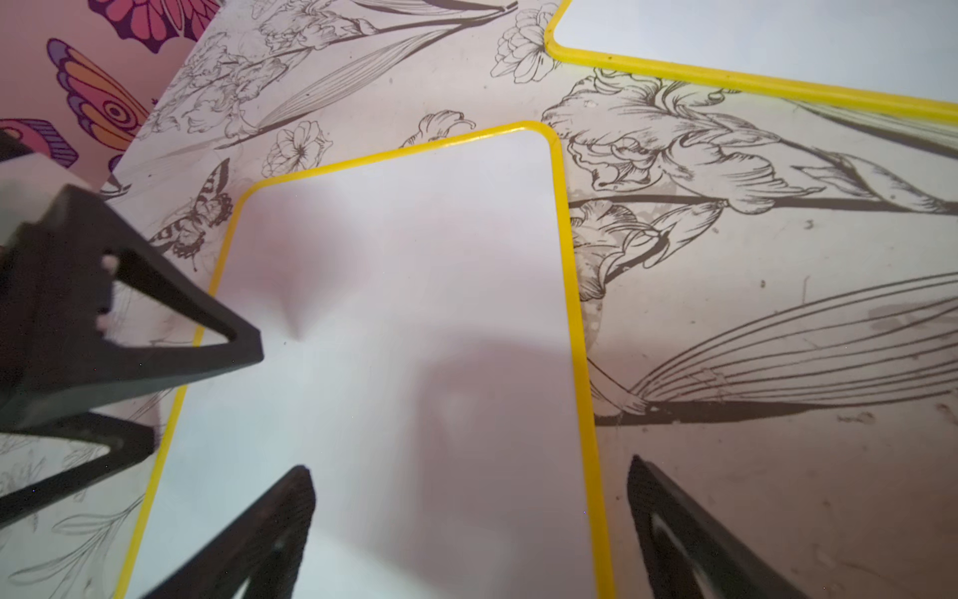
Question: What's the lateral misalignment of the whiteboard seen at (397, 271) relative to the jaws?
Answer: Something like 4.0 cm to the left.

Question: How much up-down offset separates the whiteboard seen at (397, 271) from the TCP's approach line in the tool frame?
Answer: Jog 1.9 cm up.

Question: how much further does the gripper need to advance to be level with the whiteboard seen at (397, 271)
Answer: Around 10.1 cm to go.

